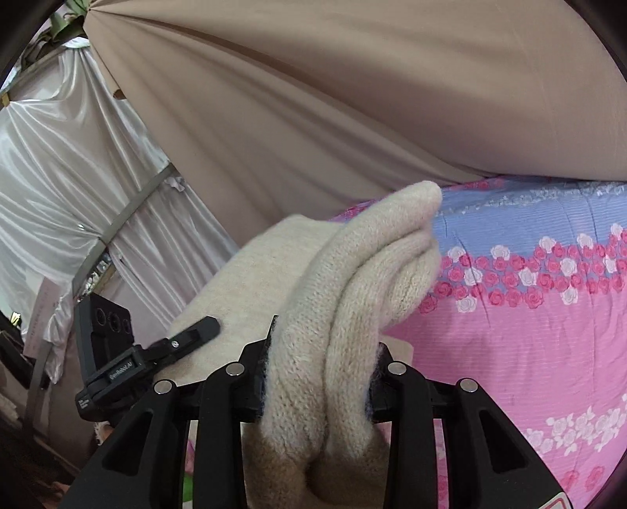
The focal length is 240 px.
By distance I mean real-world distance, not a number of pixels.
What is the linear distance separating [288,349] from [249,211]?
73.9 cm

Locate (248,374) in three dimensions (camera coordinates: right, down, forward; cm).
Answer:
(-2.3, 3.9, 7.6)

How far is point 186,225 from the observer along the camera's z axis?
66.4cm

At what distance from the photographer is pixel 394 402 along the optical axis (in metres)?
0.066

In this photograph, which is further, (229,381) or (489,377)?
(489,377)

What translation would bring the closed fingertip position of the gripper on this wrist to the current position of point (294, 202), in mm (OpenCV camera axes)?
(-66, -231, 635)

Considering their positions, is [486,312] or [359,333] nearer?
[359,333]

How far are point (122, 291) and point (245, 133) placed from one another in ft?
1.773

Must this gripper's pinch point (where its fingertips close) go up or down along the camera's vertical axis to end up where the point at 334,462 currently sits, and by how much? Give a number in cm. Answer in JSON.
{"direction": "down", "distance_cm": 3.1}

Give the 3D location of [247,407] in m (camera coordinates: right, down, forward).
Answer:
(-0.021, 0.046, 0.065)

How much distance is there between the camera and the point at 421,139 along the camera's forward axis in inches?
17.80

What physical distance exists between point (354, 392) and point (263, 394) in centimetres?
2.9

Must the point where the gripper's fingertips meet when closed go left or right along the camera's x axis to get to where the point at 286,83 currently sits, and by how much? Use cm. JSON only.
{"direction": "left", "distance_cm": 6.1}

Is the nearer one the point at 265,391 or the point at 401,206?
the point at 265,391

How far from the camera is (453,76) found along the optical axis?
24.9cm

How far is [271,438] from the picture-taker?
0.061m

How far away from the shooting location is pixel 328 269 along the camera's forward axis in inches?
3.43

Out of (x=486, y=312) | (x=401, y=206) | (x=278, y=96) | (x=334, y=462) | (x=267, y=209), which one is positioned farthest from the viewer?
(x=267, y=209)

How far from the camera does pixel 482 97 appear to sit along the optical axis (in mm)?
254

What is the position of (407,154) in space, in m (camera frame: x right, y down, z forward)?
(0.218, -0.256, 0.498)

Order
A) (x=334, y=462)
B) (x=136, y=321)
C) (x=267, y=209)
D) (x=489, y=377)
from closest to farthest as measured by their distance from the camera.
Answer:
1. (x=334, y=462)
2. (x=489, y=377)
3. (x=136, y=321)
4. (x=267, y=209)

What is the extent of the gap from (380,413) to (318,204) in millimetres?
727

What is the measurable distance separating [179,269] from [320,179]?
0.488 metres

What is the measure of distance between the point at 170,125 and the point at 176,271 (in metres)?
0.425

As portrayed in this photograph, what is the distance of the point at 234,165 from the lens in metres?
0.648

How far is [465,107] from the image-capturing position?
297mm

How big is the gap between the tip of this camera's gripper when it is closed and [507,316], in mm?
315
